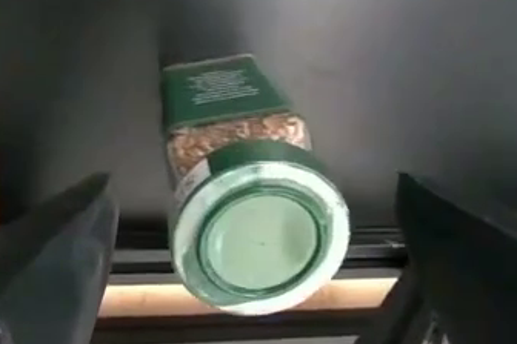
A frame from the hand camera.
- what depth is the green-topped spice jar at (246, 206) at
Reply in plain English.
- Maybe 5 inches.
